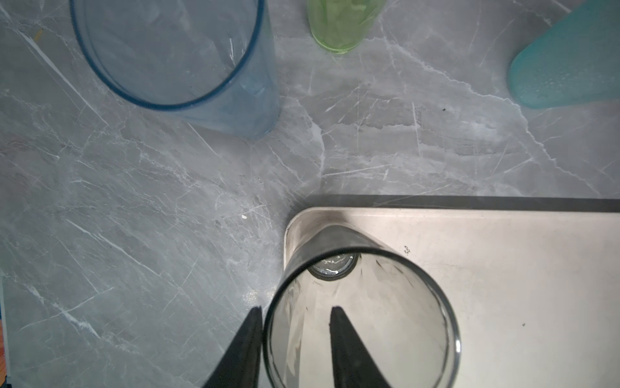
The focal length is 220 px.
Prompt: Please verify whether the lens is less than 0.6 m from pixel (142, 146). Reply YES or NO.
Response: YES

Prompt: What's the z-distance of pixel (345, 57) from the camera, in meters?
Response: 0.220 m

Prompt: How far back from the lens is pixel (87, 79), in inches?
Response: 9.3 in

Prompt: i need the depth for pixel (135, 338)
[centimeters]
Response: 25.8 cm

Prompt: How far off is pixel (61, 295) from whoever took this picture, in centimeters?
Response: 25.9 cm

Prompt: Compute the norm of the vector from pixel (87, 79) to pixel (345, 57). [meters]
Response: 0.278 m

